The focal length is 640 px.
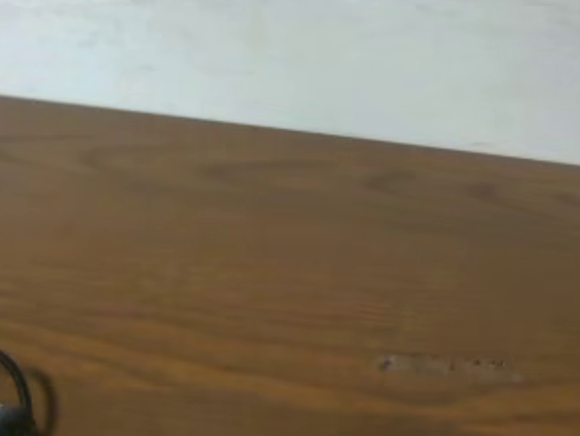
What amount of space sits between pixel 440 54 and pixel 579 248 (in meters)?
0.200

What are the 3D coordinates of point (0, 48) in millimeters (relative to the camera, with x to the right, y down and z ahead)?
(-261, -154, 612)

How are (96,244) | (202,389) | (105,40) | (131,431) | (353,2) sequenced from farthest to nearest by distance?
(105,40) > (353,2) > (96,244) > (202,389) > (131,431)

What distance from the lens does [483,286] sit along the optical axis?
1.346 ft

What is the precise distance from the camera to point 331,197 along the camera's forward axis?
499 mm

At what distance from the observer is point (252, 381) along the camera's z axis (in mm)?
331

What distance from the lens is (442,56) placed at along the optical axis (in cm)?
53.9

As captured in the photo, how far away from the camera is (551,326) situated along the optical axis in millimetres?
378

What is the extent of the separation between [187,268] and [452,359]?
173 millimetres

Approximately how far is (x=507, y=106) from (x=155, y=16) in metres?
0.315

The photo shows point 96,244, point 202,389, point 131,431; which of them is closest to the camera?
point 131,431

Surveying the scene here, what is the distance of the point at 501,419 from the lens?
12.38 inches

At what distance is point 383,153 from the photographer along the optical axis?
0.570m

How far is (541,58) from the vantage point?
0.523 meters

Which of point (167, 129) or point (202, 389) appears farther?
point (167, 129)

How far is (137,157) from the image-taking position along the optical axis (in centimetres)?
54.0

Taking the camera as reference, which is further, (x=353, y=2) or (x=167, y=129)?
(x=167, y=129)

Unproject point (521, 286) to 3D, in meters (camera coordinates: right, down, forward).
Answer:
(0.153, 0.045, 0.410)

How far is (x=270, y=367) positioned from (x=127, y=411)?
7.4 centimetres

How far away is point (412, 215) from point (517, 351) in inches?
5.96

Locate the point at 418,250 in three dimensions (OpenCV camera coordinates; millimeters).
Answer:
(90, 23, 441)

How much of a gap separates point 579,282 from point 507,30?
22.3cm

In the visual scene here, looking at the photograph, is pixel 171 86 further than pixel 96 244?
Yes
